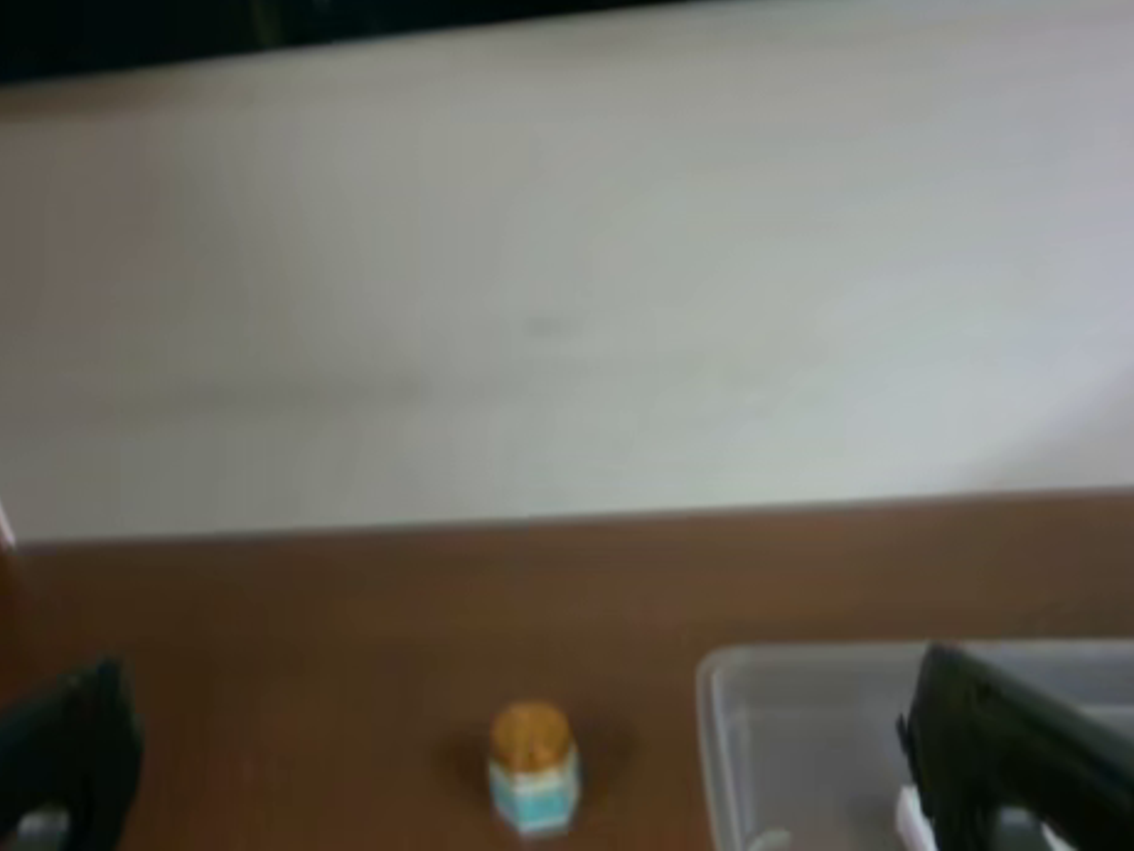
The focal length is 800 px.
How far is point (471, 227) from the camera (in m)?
0.599
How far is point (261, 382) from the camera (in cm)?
65.6
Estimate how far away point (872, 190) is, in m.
0.569
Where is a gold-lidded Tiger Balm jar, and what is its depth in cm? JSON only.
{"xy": [532, 736], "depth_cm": 38.5}
